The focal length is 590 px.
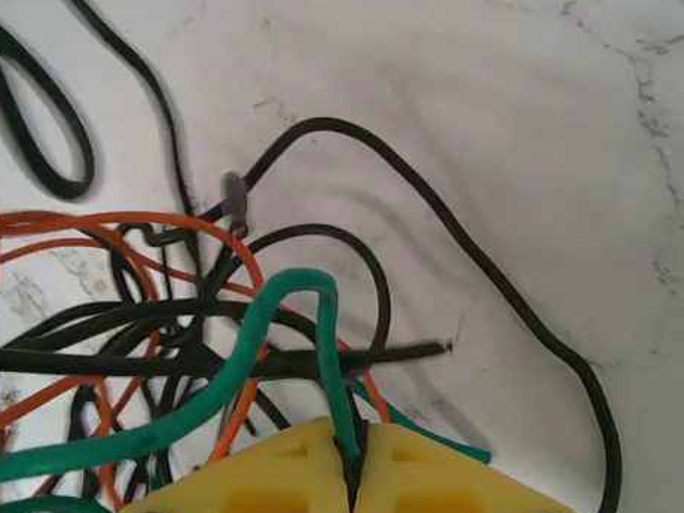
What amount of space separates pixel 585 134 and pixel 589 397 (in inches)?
2.04

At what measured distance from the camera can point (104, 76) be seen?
192mm

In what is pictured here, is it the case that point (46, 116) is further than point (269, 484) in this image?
Yes

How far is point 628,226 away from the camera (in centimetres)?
11.1

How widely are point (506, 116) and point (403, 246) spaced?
1.43 inches

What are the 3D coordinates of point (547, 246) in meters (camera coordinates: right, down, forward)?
(0.042, -0.002, 0.119)

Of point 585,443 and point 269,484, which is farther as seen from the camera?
point 585,443

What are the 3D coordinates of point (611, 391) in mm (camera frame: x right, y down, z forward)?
(51, 26, 111)

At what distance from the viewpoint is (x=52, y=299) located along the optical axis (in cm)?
19.7

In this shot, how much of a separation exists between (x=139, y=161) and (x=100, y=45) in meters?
0.05

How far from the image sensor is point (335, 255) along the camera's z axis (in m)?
0.14

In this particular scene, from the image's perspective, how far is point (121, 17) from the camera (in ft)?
0.62

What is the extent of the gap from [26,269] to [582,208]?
0.18 meters

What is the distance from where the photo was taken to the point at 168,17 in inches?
7.03

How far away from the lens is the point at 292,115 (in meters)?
0.15

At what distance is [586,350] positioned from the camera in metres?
0.11

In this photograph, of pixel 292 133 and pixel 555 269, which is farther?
pixel 292 133
